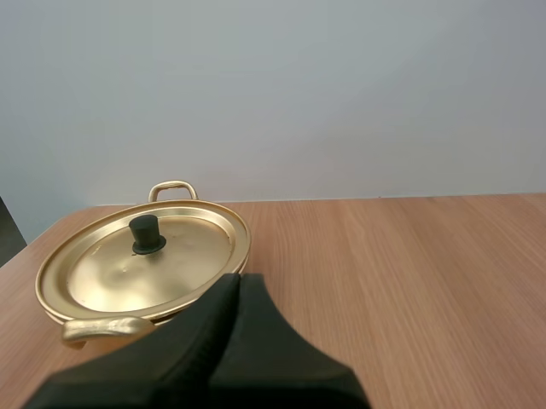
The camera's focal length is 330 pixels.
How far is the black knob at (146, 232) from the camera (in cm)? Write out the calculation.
Actual size ≈ 3.1 cm
Edge pixels: (144, 214), (150, 253)
Size in the image = sqrt((150 - 144)^2 + (253 - 214)^2) = 39 px
Depth = focal length * actual size / size in the image = 330 * 3.1 / 39 = 26.2 cm
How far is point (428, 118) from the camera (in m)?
0.438
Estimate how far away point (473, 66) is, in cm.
40.6
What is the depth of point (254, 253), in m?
0.388
